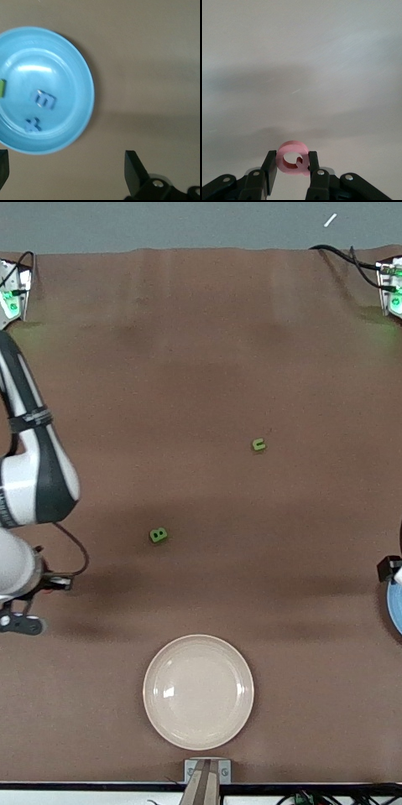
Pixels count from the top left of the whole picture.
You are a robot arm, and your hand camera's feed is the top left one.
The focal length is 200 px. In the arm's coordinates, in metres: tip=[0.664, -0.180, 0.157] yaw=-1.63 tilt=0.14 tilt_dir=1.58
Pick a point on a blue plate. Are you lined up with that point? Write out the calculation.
Blue plate: at (33, 90)
Spot straight below the gripper: (84, 119)
Gap right in the image ≈ -0.088 m
Gap up in the image ≈ 0.041 m
Image right, in the arm's axes = (cos(yaw), sin(yaw)) = (cos(-1.63), sin(-1.63)) = (-0.059, -0.998)
Image up, in the arm's axes = (-sin(yaw), cos(yaw)) = (0.998, -0.059)
Move = gap right · image right + gap up · image up = -0.088 · (-0.059, -0.998) + 0.041 · (0.998, -0.059) = (0.046, 0.085) m
New position = tip + move = (0.664, -0.180) + (0.046, 0.085) = (0.710, -0.095) m
Distance to move = √(0.046² + 0.085²) = 0.097 m
Lined up (within 0.02 m)? 0.097 ≥ 0.02, so no
